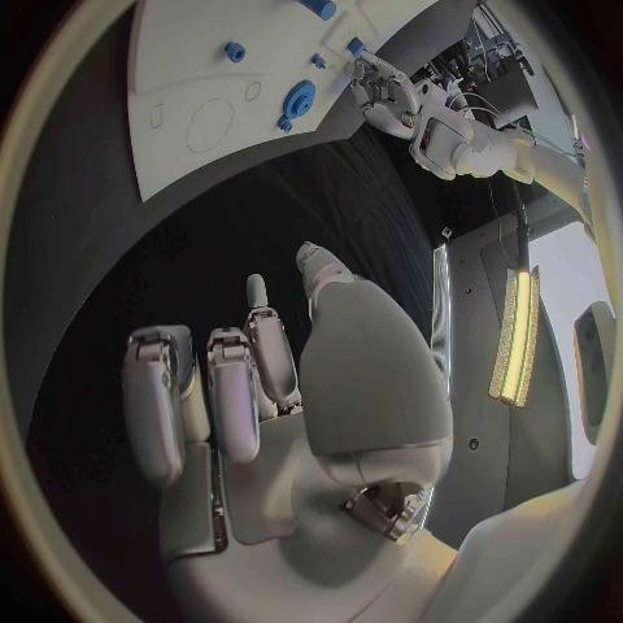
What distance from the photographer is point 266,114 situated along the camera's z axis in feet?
0.646

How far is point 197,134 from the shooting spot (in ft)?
0.453
